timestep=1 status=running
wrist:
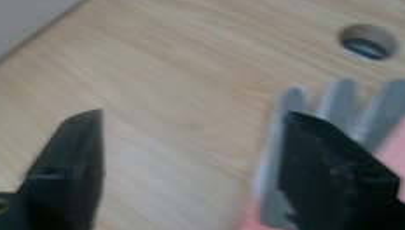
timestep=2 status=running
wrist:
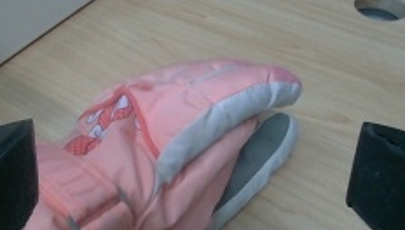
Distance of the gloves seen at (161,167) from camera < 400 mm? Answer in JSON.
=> {"estimate": true}
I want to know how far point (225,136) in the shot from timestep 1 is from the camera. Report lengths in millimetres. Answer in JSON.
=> {"estimate_mm": 289}
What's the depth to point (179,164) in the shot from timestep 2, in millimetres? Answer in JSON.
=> {"estimate_mm": 176}
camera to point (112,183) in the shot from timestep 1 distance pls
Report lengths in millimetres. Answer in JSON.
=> {"estimate_mm": 261}
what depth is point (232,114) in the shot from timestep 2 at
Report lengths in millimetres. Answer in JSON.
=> {"estimate_mm": 190}
